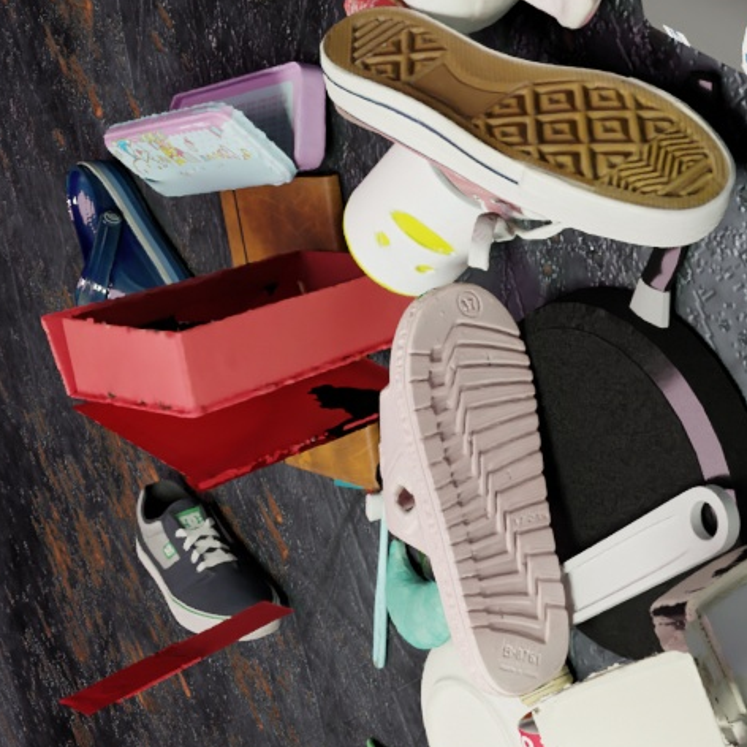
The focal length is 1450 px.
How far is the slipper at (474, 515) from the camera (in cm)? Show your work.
Opposite edges: (435, 288), (498, 695)
Real size parallel to the image plane ≈ 23.9 cm
Size in pixels = sqrt((498 - 435)^2 + (695 - 288)^2) = 412 px
Depth = focal length * real size / size in pixels = 1450 * 23.9 / 412 = 84.1 cm
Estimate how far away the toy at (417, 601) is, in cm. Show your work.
Opposite edges: (395, 538), (425, 650)
Real size parallel to the image plane ≈ 8.4 cm
Size in pixels = sqrt((425 - 395)^2 + (650 - 538)^2) = 116 px
Depth = focal length * real size / size in pixels = 1450 * 8.4 / 116 = 105.0 cm
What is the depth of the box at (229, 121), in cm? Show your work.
Opposite edges: (109, 152), (325, 91)
Real size parallel to the image plane ≈ 16.4 cm
Size in pixels = sqrt((325 - 109)^2 + (152 - 91)^2) = 224 px
Depth = focal length * real size / size in pixels = 1450 * 16.4 / 224 = 106.2 cm
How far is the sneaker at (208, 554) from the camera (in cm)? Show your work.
Opposite edges: (151, 483), (232, 616)
Real size parallel to the image plane ≈ 14.3 cm
Size in pixels = sqrt((232 - 151)^2 + (616 - 483)^2) = 156 px
Depth = focal length * real size / size in pixels = 1450 * 14.3 / 156 = 132.9 cm
